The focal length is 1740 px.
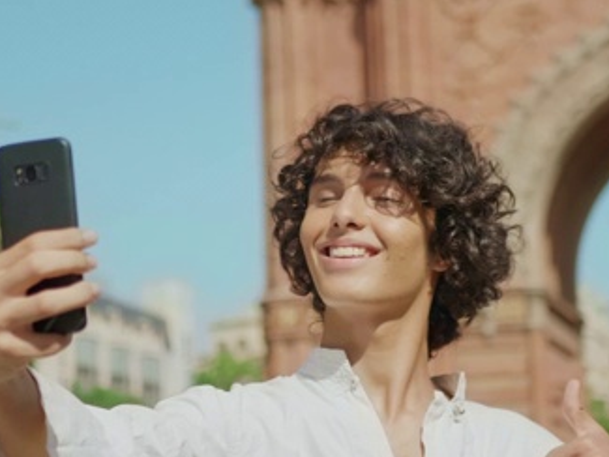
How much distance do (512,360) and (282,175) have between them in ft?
62.6

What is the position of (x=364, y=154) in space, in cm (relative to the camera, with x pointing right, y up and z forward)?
(10, 13, 295)

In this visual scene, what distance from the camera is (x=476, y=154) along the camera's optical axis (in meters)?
3.19

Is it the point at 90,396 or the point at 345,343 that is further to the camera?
the point at 90,396

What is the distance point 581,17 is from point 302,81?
3666mm

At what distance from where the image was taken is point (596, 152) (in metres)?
24.8

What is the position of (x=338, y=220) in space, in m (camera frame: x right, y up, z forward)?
(0.06, 0.01, 2.86)

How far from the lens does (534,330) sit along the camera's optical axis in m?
21.9

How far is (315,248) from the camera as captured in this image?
114 inches

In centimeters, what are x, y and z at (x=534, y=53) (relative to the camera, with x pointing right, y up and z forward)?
(296, 225, 2233)

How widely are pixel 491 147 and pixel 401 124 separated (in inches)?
763

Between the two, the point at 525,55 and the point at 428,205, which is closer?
the point at 428,205

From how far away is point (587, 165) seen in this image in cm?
2487

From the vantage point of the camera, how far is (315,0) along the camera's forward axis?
2304 centimetres

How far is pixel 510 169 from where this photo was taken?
2204 centimetres

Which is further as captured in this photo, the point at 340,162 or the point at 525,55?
the point at 525,55

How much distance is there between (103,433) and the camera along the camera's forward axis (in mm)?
2370

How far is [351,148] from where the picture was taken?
2.97 meters

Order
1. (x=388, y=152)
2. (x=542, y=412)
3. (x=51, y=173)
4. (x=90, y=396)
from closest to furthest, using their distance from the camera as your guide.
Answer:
(x=51, y=173)
(x=388, y=152)
(x=542, y=412)
(x=90, y=396)

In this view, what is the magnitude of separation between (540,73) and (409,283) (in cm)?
1959

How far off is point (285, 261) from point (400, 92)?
18.8 metres

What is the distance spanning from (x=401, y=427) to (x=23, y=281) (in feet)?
3.22

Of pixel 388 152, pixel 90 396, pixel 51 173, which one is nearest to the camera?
pixel 51 173
